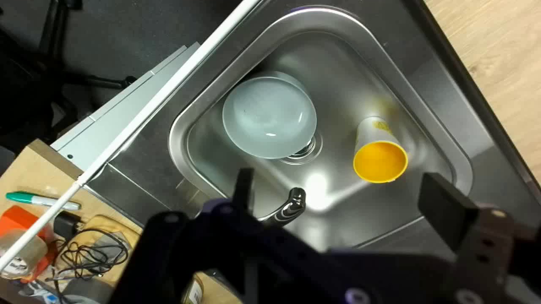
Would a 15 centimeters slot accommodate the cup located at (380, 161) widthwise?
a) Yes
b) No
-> a) Yes
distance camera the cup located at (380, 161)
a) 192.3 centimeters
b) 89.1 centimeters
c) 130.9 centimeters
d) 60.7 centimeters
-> d) 60.7 centimeters
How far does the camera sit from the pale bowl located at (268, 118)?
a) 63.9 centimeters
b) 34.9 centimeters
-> a) 63.9 centimeters
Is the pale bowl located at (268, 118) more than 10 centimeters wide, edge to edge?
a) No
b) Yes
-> b) Yes
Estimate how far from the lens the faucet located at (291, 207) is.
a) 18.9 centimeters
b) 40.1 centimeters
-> b) 40.1 centimeters
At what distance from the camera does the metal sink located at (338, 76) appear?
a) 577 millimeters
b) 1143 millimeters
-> a) 577 millimeters
